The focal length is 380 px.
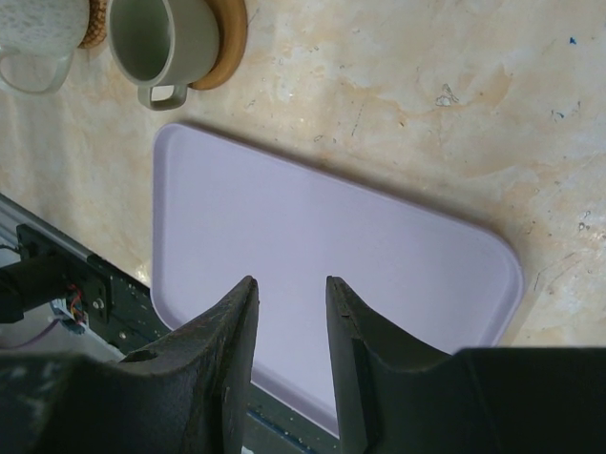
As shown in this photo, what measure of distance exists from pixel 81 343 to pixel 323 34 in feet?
1.776

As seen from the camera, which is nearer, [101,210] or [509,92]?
[509,92]

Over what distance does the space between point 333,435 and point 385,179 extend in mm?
236

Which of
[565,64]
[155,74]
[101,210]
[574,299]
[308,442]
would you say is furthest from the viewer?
[101,210]

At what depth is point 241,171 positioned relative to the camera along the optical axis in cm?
30.2

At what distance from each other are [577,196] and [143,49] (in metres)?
0.294

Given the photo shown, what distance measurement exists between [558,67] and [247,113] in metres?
0.198

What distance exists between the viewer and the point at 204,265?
1.178ft

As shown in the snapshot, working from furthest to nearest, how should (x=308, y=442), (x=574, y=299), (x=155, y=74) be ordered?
(x=308, y=442), (x=155, y=74), (x=574, y=299)

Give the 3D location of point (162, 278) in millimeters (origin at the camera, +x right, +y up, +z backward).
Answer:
(-149, -55, -395)

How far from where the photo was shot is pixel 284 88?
0.264 meters

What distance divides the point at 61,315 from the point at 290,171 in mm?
467

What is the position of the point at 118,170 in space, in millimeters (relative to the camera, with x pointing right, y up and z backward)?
(-191, 59, -386)

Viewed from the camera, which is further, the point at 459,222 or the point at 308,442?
the point at 308,442

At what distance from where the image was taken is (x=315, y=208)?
278 millimetres

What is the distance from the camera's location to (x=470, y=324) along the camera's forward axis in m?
0.244

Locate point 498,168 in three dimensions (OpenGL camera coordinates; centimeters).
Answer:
(11.1, 3.3, -21.2)

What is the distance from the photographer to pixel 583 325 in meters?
0.213

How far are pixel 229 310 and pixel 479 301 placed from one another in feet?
0.624

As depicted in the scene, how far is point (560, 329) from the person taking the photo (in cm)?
22.0

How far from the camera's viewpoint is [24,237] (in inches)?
20.68

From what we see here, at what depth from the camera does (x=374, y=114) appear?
238mm

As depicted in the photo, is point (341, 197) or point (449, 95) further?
point (341, 197)
